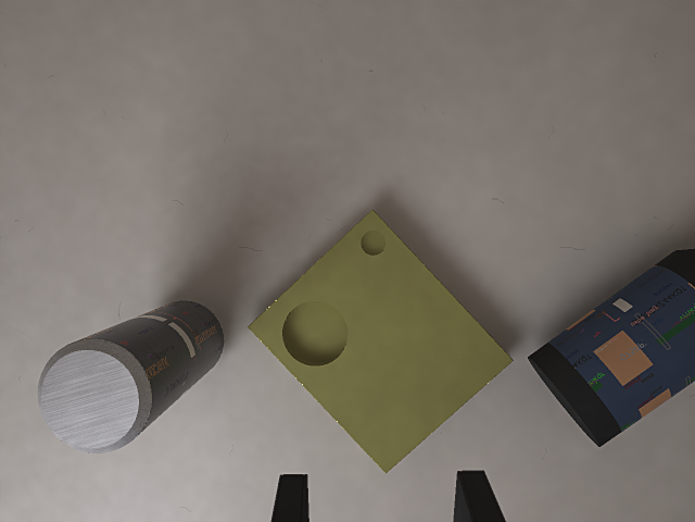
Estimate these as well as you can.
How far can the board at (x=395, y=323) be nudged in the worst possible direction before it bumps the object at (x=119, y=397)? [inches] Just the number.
0.8

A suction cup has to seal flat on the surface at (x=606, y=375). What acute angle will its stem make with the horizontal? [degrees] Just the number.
71

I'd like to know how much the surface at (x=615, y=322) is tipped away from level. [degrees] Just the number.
57

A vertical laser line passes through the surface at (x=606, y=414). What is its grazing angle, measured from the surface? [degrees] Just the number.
78

